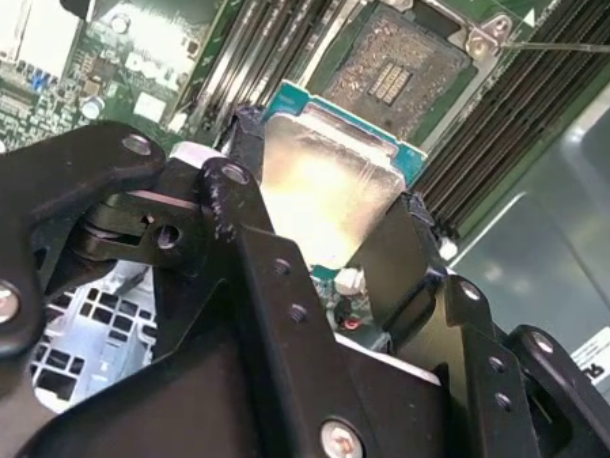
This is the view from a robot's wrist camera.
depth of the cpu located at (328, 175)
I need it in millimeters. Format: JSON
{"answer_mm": 144}

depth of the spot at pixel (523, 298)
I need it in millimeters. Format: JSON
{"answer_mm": 254}

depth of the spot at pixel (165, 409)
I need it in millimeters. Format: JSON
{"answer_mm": 62}

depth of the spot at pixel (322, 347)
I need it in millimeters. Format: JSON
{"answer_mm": 75}

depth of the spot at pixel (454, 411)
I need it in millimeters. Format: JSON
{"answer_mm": 86}

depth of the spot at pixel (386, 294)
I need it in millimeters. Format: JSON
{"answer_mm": 138}

